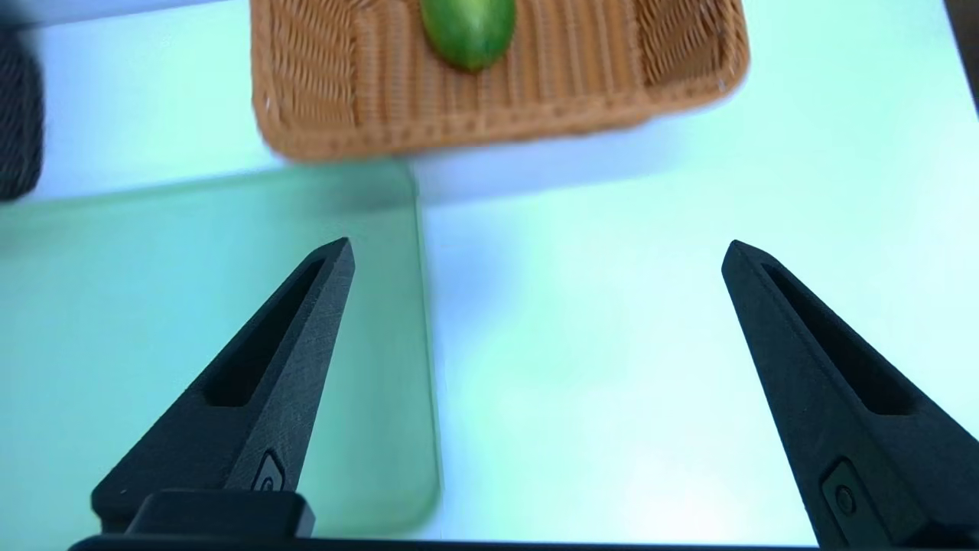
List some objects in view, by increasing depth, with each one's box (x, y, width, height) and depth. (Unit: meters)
- green vegetable: [421, 0, 95, 72], 0.357 m
- brown wicker basket: [251, 0, 498, 161], 0.368 m
- green cutting board: [0, 161, 440, 390], 0.378 m

